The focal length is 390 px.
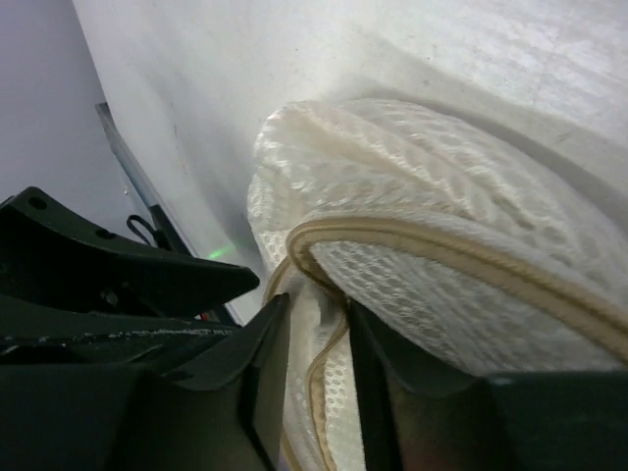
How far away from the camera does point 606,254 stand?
6.5cm

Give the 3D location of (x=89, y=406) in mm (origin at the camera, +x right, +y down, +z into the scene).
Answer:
(-20, 14, 32)

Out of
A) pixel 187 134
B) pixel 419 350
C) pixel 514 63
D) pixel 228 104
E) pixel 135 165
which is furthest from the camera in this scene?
pixel 135 165

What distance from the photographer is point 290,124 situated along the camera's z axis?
11.3 cm

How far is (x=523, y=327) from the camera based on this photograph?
0.241ft

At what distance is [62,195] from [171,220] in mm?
282

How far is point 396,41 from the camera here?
8.4cm

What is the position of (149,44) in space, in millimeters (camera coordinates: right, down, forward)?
(-105, -121, 234)

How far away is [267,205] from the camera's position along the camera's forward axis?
12.8 centimetres

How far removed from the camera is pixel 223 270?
199mm

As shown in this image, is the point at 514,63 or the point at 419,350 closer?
the point at 514,63

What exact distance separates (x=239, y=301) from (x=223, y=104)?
0.18 meters

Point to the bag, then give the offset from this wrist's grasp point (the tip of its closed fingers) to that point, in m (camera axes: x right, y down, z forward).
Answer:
[442, 216], offset (0.027, -0.023, -0.068)

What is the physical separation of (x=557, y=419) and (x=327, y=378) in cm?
10.9

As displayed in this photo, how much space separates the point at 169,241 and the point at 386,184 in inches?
14.56

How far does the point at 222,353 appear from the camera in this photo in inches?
3.44

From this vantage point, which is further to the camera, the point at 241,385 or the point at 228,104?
the point at 228,104

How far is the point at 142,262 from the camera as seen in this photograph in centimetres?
19.1
